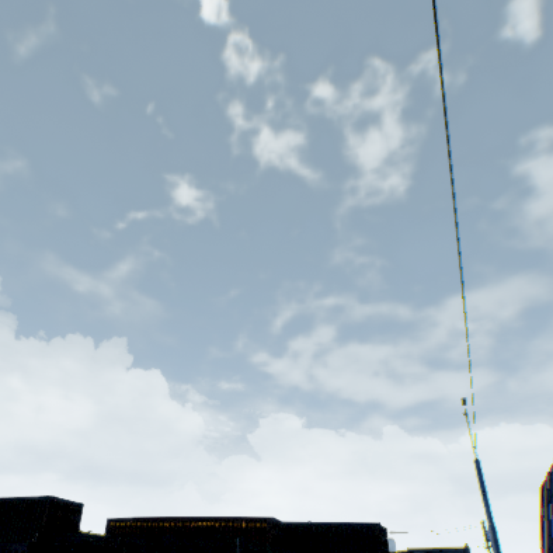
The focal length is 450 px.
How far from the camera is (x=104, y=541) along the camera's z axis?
810 cm

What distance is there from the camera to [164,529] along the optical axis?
2610 centimetres

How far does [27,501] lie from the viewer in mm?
21628

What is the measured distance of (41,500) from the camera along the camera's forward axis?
70.1 ft

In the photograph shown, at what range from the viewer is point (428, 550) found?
5960 cm

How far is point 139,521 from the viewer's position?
26945 millimetres
